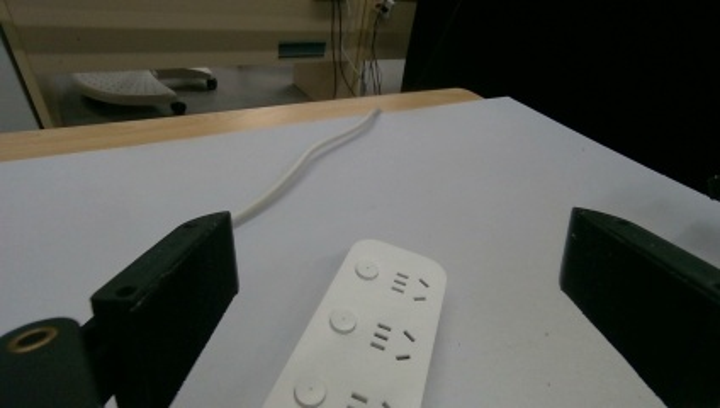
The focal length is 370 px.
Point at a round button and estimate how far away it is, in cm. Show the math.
Pixel: (311, 391)
Edge pixels: (294, 392), (325, 392)
Size in pixels = 325 − 294 = 31 px
Actual size ≈ 1.4 cm
Depth = focal length × actual size ÷ size in pixels = 370 × 1.4 ÷ 31 = 16.7 cm
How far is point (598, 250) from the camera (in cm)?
8.4
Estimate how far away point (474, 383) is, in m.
0.22
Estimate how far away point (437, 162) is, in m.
0.43
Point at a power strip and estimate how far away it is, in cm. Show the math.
Pixel: (359, 362)
Edge pixels: (309, 321), (432, 347)
Size in pixels = √((432 − 309)² + (347 − 321)²) = 126 px
Actual size ≈ 6.8 cm
Depth = focal length × actual size ÷ size in pixels = 370 × 6.8 ÷ 126 = 20.0 cm
